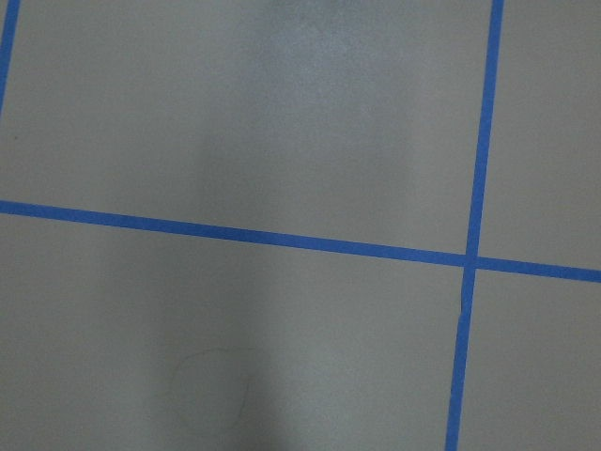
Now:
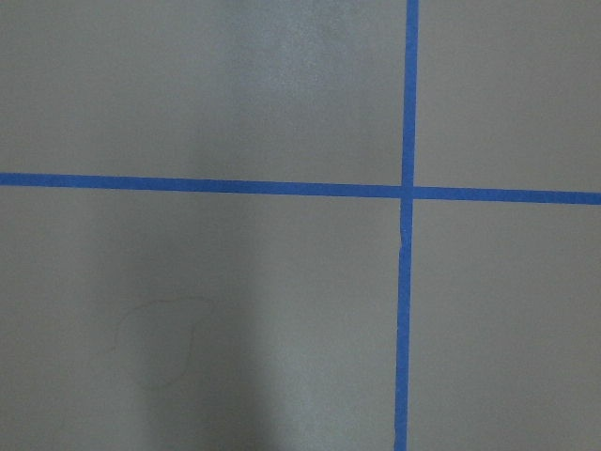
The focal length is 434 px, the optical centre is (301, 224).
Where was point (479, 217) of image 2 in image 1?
[539, 291]
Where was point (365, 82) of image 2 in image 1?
[438, 150]
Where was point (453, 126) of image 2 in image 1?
[520, 200]
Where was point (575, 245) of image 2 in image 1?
out of view
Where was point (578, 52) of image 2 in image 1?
out of view
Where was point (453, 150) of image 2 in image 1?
[518, 224]
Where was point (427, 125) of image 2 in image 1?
[495, 197]
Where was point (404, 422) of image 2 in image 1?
out of view
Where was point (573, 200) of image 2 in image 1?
out of view
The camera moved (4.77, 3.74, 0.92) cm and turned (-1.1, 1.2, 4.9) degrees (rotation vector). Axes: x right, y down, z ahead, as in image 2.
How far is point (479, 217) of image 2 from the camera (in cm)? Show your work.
In image 1: (539, 291)
Lens distortion: small
Without the rotation = (539, 291) rotated by (1.1, -1.2, -4.9) degrees = (531, 262)
Parallax in x = 531 − 479 = 52 px
Pixels from centre = 531 − 301 = 230 px
Depth = (focal length × move right − pixels from centre × move ahead) / parallax = (434 × 4.77 − 230 × 0.92) / 52 = (2070.18 − 211.6) / 52 = 1858.58 / 52 = 35.7 cm
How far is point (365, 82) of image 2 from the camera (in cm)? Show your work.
In image 1: (438, 150)
Lens distortion: small
Without the rotation = (438, 150) rotated by (1.1, -1.2, -4.9) degrees = (421, 131)
Parallax in x = 421 − 365 = 56 px
Pixels from centre = 421 − 301 = 120 px
Depth = (focal length × move right − pixels from centre × move ahead) / parallax = (434 × 4.77 − 120 × 0.92) / 56 = (2070.18 − 110.4) / 56 = 1959.78 / 56 = 35.0 cm
